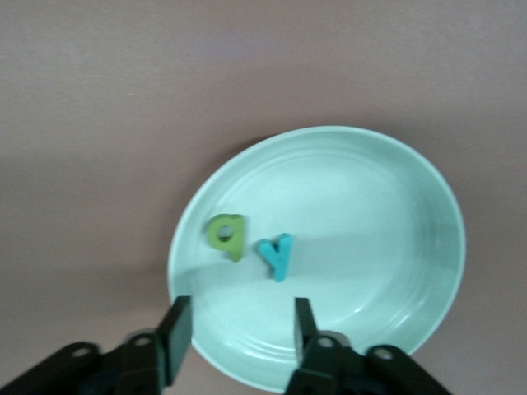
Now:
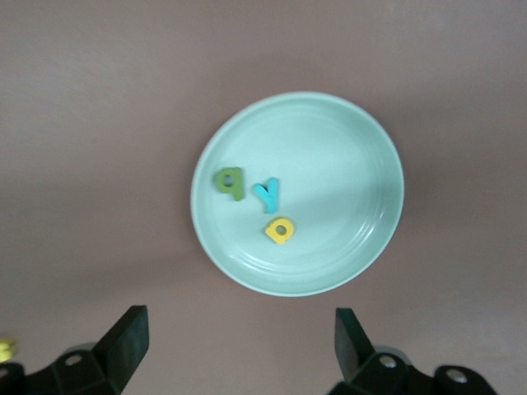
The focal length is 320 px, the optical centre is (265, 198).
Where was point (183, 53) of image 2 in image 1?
[179, 50]
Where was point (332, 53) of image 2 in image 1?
[387, 74]
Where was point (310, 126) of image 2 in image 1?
[345, 170]
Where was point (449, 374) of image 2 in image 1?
on the gripper
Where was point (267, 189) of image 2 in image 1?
[276, 249]
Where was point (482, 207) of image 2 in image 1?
out of view
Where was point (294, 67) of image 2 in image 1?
[333, 88]
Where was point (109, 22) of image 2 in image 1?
out of view
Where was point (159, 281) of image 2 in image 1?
hidden
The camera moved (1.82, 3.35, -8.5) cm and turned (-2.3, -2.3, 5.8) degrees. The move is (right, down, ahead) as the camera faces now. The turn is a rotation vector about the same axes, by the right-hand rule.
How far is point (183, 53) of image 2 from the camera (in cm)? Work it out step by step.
Match in image 1: (179, 50)
Lens distortion: small
With the camera's turn undone = (179, 50) rotated by (2.3, 2.3, -5.8) degrees = (176, 45)
Disparity in y = 45 − 53 = -8 px, too small to triangulate
Estimated depth ≈ 27.3 cm
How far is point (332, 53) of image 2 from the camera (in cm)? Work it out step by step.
Match in image 1: (387, 74)
Lens distortion: small
With the camera's turn undone = (387, 74) rotated by (2.3, 2.3, -5.8) degrees = (390, 44)
Disparity in x = 390 − 332 = 58 px
Pixels from centre = 390 − 265 = 125 px
Depth = (focal length × move right − pixels from centre × move ahead) / disparity = (320 × 1.82 − 125 × (-8.5)) / 58 = (582.4 − (-1062.5)) / 58 = 1644.9 / 58 = 28.4 cm
